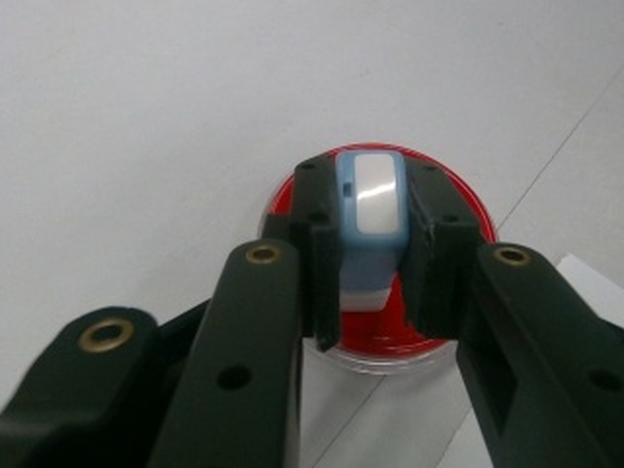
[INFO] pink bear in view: No
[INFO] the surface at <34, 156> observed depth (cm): 16.3
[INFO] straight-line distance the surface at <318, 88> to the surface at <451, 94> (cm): 5.9
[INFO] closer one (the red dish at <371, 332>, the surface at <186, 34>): red dish at <371, 332>
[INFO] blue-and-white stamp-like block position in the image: <371, 221>
